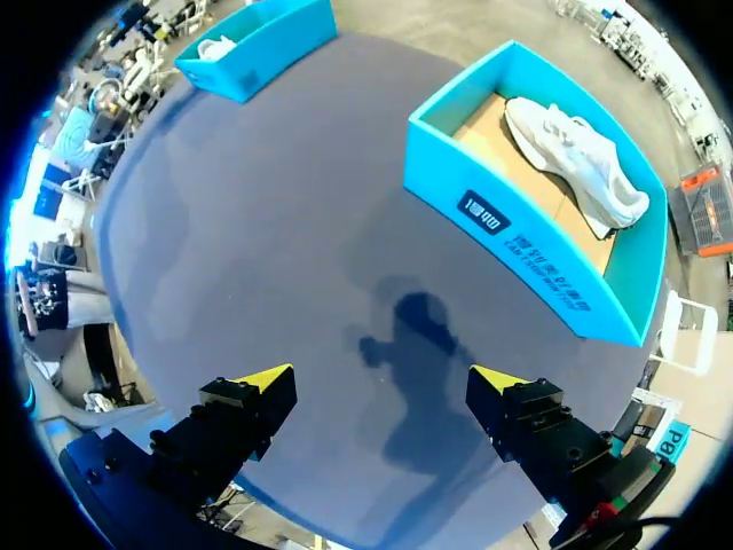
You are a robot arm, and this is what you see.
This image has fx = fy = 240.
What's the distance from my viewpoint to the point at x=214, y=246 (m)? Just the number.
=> 0.323
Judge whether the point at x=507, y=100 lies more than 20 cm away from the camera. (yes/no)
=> Yes.
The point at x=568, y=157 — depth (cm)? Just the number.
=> 23.8
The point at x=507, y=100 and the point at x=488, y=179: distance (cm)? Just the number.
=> 23.8
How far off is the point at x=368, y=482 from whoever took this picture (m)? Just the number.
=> 0.290
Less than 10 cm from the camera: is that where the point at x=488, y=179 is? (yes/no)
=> No.
